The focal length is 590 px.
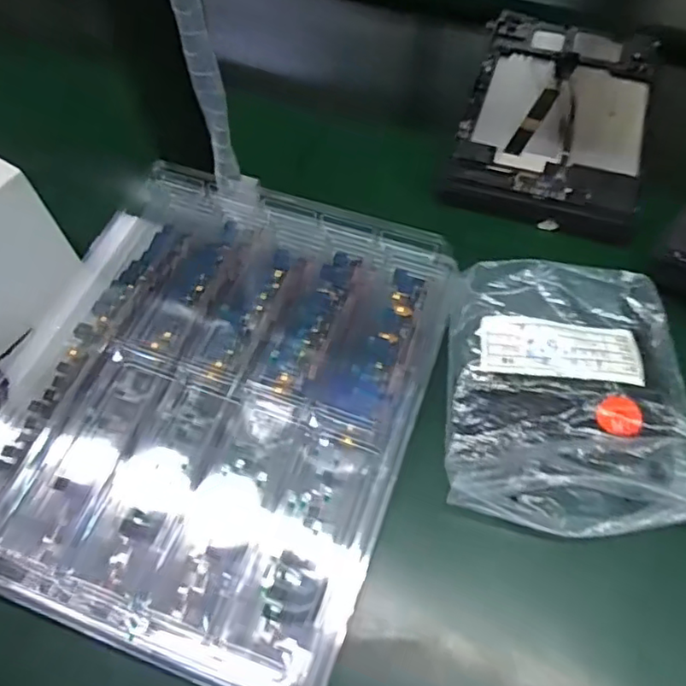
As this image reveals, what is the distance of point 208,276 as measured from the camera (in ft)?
1.274

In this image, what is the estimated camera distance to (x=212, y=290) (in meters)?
0.383

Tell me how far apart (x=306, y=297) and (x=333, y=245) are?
42 millimetres

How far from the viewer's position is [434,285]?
14.96 inches

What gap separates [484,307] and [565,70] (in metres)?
0.284

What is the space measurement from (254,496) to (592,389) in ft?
0.685

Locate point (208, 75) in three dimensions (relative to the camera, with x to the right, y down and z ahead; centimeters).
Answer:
(-8.1, -16.2, 35.4)

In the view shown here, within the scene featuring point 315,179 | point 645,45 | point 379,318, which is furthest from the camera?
point 315,179

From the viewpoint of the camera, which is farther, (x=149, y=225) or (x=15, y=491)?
(x=149, y=225)

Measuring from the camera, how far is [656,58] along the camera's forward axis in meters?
0.508

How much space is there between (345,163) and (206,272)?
62.5cm

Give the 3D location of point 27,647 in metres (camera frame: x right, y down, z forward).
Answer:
(-0.213, 0.205, 0.412)

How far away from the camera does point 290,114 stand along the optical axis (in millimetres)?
854

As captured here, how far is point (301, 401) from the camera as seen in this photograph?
1.127 ft

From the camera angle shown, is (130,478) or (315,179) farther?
(315,179)

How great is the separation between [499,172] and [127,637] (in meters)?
0.383

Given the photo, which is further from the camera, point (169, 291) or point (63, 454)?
point (169, 291)

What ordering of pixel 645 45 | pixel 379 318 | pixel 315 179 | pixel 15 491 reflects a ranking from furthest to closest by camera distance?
pixel 315 179
pixel 645 45
pixel 379 318
pixel 15 491

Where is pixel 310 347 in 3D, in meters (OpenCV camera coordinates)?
(-0.020, 0.002, 0.363)

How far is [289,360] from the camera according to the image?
0.356 m

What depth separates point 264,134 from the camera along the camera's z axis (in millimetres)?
854

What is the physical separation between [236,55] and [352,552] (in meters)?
0.664

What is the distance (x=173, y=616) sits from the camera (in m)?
0.306
